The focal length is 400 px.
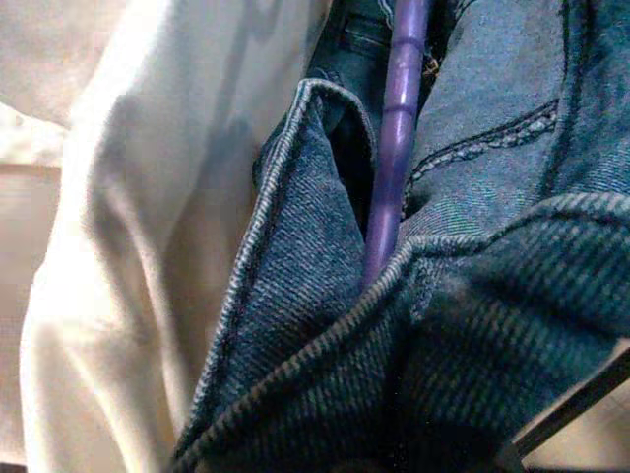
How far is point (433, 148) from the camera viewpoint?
9.9cm

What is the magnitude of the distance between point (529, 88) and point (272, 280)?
0.077 metres

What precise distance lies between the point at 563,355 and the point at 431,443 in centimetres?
2.7

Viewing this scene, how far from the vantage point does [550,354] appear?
2.49 inches

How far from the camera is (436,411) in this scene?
0.228 ft

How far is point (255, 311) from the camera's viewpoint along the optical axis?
0.220 ft

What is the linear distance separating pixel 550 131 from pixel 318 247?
0.057 metres

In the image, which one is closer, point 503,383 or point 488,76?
point 503,383

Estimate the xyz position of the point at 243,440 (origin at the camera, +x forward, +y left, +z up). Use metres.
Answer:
(0.064, 0.012, -0.033)

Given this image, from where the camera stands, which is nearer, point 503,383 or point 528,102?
point 503,383

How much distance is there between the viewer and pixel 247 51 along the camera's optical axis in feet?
0.411

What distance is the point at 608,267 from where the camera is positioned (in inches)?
2.55

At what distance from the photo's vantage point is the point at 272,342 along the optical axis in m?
0.067

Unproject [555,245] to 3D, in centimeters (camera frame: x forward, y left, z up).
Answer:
(6.5, -3.9, -0.2)

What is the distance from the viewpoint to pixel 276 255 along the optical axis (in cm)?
6.9

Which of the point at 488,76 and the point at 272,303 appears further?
the point at 488,76

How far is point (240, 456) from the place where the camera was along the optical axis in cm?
6.4

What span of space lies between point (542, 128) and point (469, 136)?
0.051 feet

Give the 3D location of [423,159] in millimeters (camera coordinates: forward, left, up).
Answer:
(98, -26, 19)

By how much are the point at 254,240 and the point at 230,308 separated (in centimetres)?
1.2
